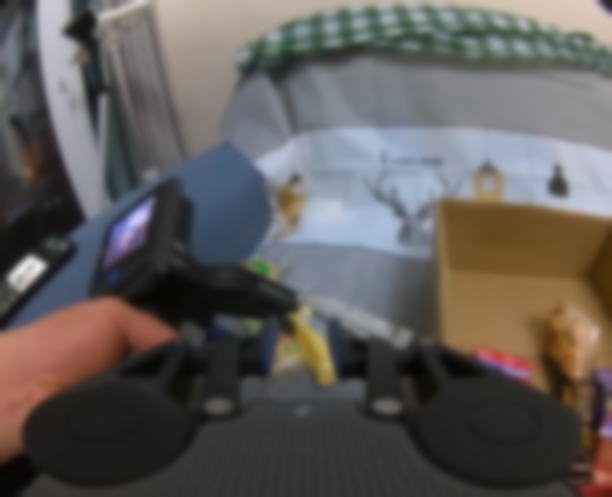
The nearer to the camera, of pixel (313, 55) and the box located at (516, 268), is the box located at (516, 268).
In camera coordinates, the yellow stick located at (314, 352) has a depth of 281 millimeters.
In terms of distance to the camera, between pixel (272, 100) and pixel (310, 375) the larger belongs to pixel (272, 100).
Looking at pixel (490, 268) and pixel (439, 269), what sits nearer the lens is pixel (439, 269).
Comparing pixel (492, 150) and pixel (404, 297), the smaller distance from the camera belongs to pixel (404, 297).
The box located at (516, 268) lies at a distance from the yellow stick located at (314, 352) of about 280 millimeters.
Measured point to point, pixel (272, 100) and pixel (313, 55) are 130 millimeters apart.
